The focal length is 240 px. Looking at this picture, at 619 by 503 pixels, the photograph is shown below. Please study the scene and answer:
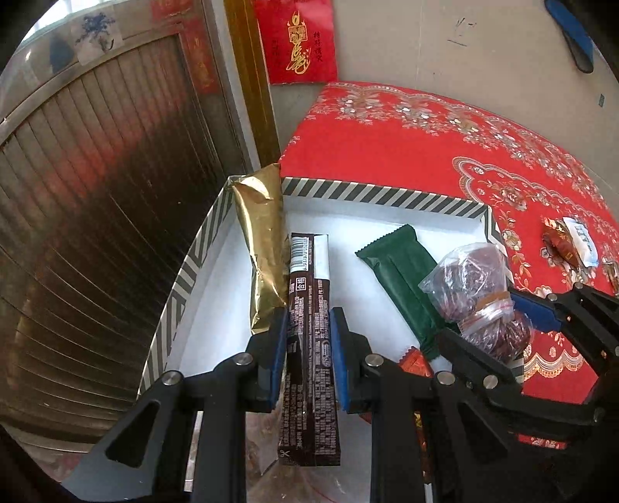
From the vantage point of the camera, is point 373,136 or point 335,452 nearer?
point 335,452

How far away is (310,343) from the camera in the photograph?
4.29 inches

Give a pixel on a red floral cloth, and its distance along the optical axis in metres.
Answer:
(406, 128), 0.294 metres

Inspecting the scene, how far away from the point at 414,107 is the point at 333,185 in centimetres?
33.5

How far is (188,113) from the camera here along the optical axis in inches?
13.31

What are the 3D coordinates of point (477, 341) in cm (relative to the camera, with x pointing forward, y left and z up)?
(9.5, -9.0, -4.5)

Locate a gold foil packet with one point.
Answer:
(261, 252)

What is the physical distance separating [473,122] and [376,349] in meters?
0.469

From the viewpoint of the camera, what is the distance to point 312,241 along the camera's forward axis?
15.4cm

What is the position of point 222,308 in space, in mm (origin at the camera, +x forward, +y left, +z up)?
(160, 60, -38)

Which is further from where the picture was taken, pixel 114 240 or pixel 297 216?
pixel 114 240

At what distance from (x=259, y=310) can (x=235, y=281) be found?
55 millimetres

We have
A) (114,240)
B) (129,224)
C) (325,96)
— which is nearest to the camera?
(114,240)

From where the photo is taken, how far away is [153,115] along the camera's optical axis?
26.3 cm

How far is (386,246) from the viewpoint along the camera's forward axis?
167mm

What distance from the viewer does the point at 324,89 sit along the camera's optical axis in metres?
0.404

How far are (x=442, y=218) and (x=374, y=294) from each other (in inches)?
3.48

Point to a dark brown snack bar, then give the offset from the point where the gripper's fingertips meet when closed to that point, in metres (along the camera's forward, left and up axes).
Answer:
[309, 348], offset (-0.023, -0.002, -0.009)

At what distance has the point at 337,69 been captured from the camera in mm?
429

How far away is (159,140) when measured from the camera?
292mm
